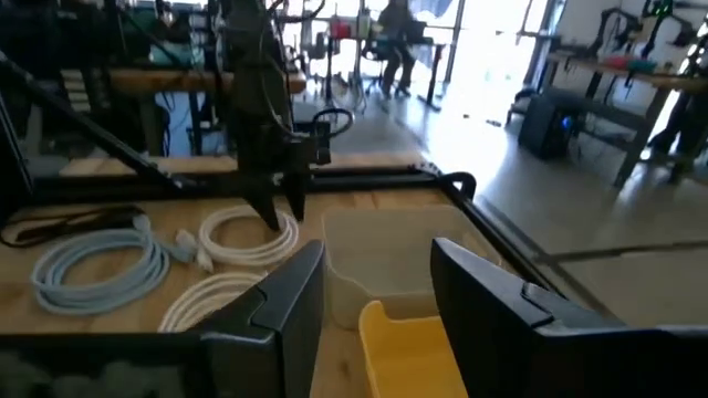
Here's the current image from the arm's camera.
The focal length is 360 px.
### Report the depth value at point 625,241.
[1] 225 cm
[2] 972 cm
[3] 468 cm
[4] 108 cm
1

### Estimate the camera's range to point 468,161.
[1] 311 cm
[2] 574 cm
1

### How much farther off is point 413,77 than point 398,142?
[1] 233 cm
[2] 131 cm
2

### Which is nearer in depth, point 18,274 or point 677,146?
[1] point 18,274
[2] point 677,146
1

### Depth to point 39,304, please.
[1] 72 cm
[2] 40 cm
2

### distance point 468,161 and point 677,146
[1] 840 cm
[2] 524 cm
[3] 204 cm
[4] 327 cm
3

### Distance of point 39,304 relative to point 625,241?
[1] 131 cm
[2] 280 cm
2

